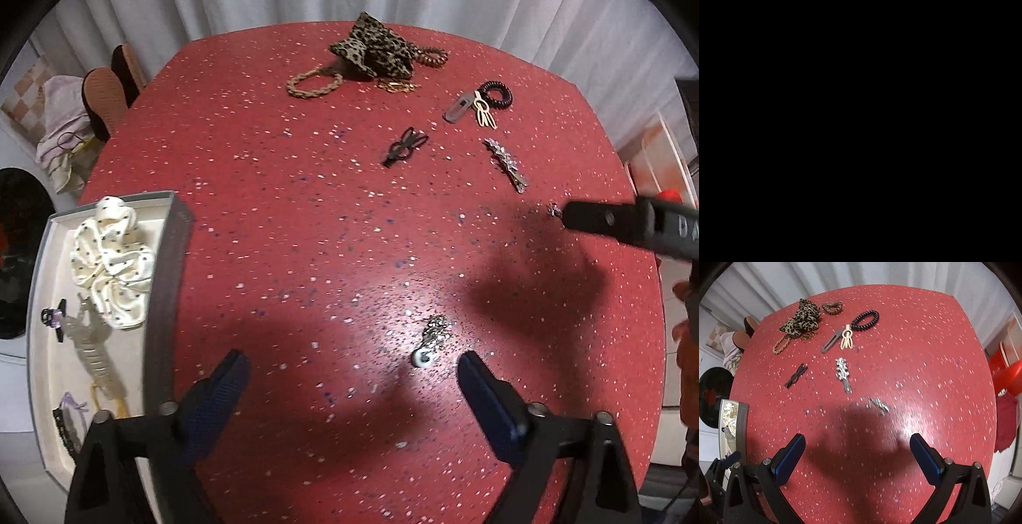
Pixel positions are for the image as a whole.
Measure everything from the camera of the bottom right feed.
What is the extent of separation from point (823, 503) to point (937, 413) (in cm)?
23.5

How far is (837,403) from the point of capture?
18.4 cm

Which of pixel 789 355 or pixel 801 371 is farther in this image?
pixel 789 355

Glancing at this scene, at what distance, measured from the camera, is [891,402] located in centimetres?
16.9

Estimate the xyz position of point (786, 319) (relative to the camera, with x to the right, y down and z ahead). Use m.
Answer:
(-0.224, -0.256, 0.287)

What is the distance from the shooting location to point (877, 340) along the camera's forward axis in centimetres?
19.6

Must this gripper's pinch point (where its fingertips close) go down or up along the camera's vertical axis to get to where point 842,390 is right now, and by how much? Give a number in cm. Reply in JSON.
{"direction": "up", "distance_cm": 5.1}

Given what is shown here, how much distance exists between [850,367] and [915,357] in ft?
0.352

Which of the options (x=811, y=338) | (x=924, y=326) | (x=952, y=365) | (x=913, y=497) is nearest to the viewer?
(x=913, y=497)

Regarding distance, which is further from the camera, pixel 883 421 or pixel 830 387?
pixel 830 387

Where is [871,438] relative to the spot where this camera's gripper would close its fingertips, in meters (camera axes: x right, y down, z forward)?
(0.018, 0.017, 0.034)

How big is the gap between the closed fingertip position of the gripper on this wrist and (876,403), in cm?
5.9

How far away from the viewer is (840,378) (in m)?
0.185

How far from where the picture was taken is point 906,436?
0.504 feet

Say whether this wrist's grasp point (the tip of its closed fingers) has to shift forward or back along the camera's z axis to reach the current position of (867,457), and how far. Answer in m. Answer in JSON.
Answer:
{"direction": "forward", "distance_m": 0.029}

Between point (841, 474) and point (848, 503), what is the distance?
0.179 ft

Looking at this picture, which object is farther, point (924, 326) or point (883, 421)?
point (924, 326)

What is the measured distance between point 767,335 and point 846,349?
0.325 meters

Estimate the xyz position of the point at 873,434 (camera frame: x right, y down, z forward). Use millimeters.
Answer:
(23, 47, 164)

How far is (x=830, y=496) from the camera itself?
0.152 metres

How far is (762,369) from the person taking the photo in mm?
251

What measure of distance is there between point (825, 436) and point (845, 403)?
5.9 centimetres

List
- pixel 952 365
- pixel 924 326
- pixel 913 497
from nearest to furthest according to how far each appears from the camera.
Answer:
pixel 913 497 < pixel 952 365 < pixel 924 326

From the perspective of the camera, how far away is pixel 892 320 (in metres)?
0.202

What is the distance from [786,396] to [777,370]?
2.99 inches

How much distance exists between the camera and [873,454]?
0.517ft

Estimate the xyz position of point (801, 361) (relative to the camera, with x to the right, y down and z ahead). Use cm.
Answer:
(-11.1, -7.7, 22.1)
